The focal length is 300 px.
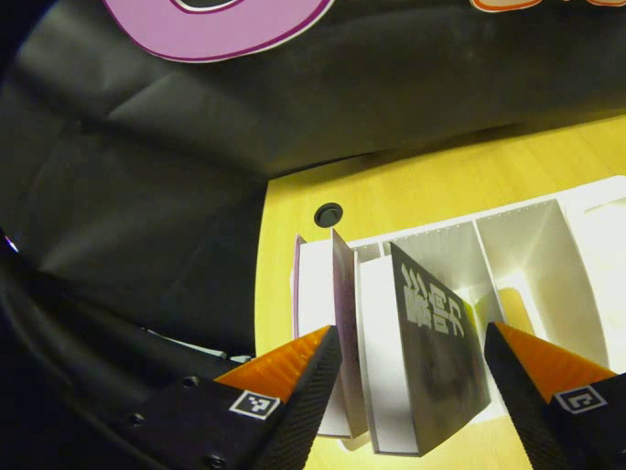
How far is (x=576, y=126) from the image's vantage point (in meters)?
0.40

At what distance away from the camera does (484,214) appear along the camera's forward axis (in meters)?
0.22

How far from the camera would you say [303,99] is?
353 millimetres

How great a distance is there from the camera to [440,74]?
0.31 m

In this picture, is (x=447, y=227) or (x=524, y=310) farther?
(x=524, y=310)

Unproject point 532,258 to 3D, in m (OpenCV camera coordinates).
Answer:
(0.262, 0.041, 0.284)

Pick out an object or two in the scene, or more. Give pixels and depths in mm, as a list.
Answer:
- shelf (611, 281): 149 mm

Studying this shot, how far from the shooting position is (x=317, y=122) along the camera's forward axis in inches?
15.97

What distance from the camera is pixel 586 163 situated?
0.36 m

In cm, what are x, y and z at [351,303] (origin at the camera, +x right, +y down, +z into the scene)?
(2.4, 5.3, 19.2)

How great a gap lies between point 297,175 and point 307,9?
44.2 centimetres

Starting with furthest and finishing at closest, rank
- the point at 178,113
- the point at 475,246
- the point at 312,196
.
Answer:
the point at 312,196 > the point at 178,113 > the point at 475,246

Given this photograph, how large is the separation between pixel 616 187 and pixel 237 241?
0.64 m

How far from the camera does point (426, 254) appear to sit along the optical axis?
26.6cm

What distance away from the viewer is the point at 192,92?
1.058 feet

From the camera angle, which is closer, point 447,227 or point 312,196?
point 447,227

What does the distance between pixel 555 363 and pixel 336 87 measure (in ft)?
1.26

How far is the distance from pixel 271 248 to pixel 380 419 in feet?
1.51
